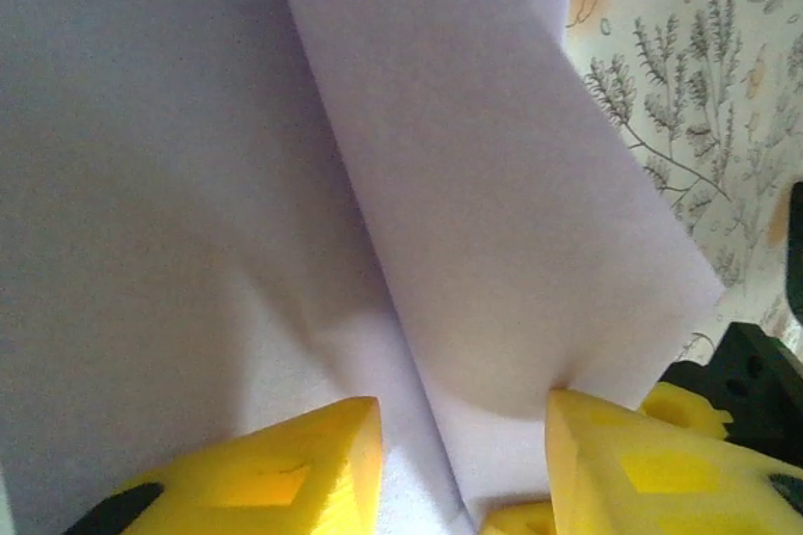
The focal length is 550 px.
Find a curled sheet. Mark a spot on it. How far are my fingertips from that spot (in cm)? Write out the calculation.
Where the fingertips would meet: at (464, 420), depth ≈ 9.4 cm
Curled sheet: at (541, 268), depth ≈ 9.0 cm
Ahead = object depth − fingertip depth = 9.0 − 9.4 = -0.4 cm
Right of the fingertips ≈ 1.2 cm
Down from the fingertips ≈ -2.6 cm
Total distance = √(ahead² + right² + down²) = √((-0.4)² + 1.2² + (-2.6)²) = 2.9 cm
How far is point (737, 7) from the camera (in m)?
0.17
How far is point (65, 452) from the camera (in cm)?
7.1
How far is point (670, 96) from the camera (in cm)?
15.4
